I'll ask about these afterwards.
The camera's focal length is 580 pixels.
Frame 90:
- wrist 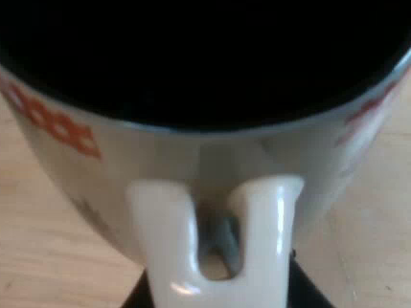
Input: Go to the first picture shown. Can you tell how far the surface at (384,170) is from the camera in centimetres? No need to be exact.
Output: 29 centimetres
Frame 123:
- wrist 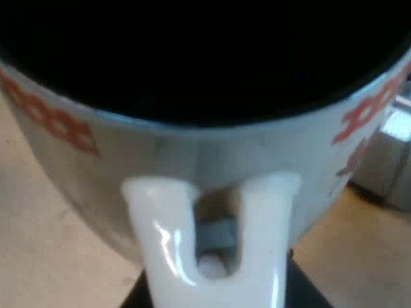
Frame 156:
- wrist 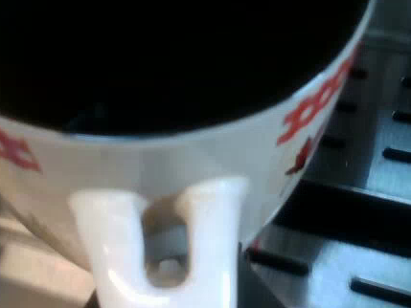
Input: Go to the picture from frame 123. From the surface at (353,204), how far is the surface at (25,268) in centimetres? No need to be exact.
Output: 17 centimetres
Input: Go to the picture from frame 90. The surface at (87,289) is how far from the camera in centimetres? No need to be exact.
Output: 26 centimetres
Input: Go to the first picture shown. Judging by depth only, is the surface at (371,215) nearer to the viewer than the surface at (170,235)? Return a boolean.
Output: false
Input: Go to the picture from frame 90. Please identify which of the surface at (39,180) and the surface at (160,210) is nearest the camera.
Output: the surface at (160,210)
